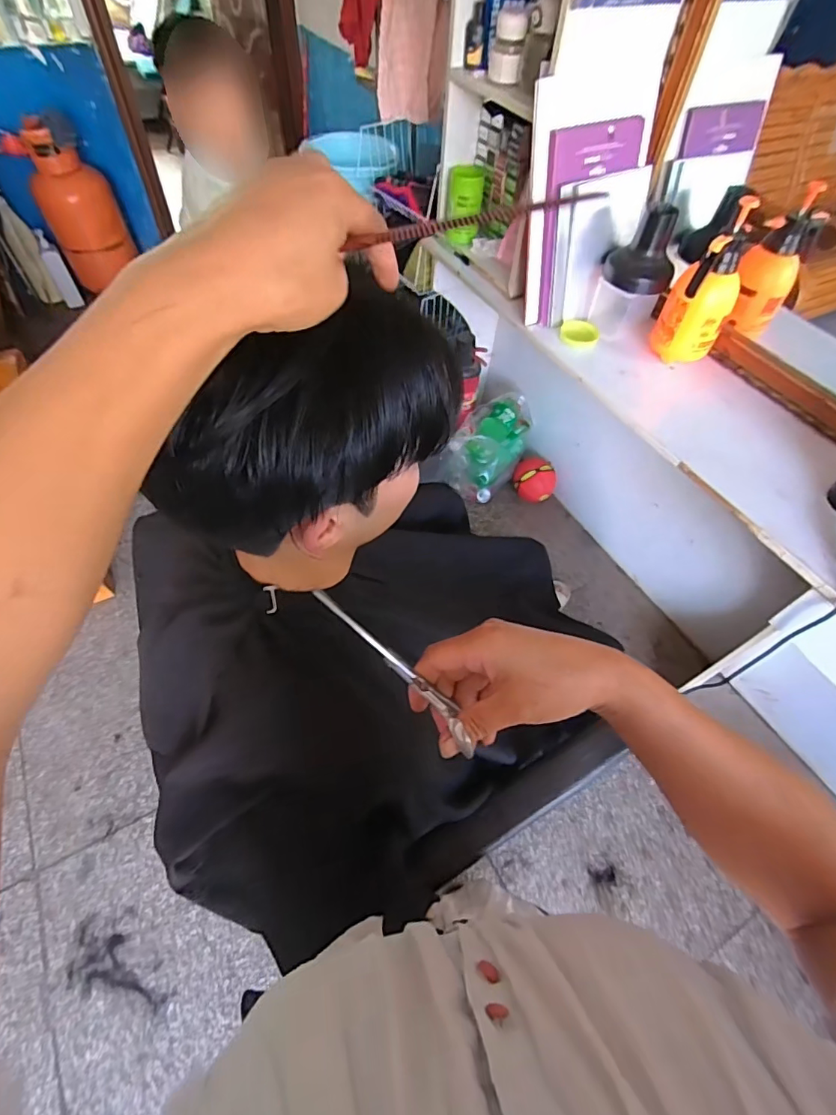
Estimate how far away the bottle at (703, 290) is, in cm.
105.0
